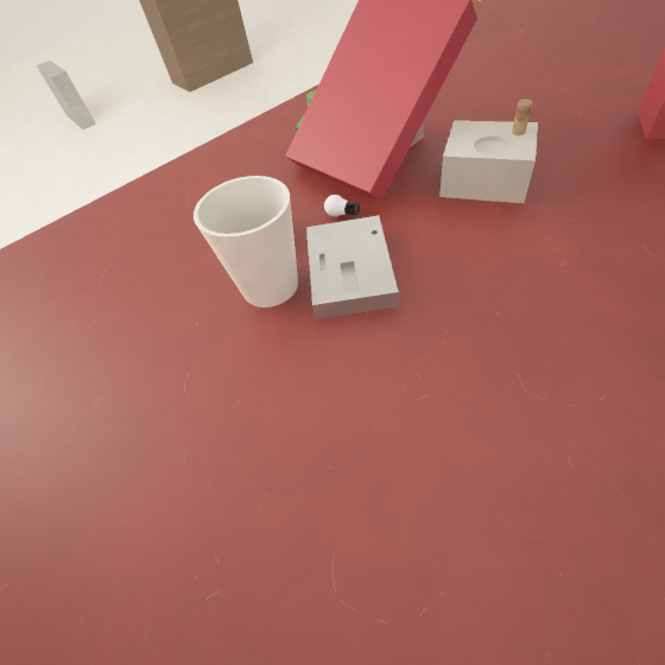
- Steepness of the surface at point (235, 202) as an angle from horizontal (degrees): 83
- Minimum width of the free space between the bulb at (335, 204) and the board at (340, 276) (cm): 1.9
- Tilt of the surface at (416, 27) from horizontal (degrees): 38
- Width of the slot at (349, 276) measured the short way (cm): 1.2
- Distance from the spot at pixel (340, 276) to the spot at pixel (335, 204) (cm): 10.1
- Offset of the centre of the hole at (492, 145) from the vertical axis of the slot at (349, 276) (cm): 19.0
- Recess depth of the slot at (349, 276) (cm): 0.6
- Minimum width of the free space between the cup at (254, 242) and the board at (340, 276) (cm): 1.1
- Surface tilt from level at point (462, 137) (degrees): 0
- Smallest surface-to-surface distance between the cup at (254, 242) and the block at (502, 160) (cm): 16.4
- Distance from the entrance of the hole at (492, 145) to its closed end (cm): 0.5
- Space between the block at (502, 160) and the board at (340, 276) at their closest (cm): 7.7
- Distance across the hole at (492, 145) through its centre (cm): 3.3
